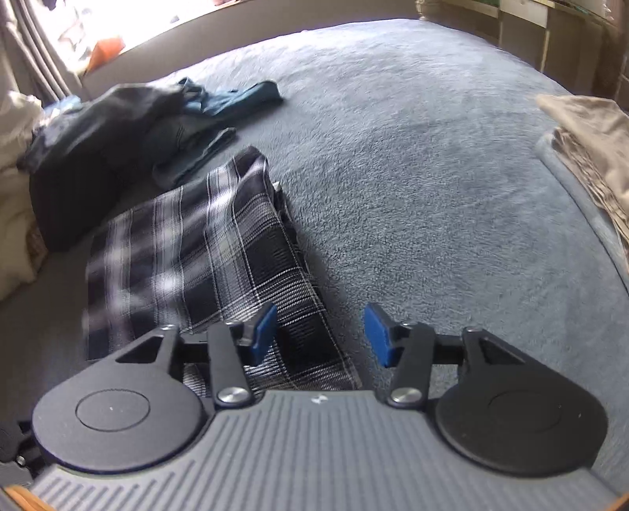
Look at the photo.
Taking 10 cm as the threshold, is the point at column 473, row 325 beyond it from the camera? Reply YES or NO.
YES

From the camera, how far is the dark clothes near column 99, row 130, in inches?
About 11.0 in

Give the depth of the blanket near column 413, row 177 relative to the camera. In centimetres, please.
About 27.1 cm

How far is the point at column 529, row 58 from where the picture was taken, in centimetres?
About 79.8 cm

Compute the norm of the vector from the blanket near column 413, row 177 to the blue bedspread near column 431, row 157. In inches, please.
About 1.5 in

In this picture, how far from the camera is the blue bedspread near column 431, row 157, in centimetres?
About 28.5 cm

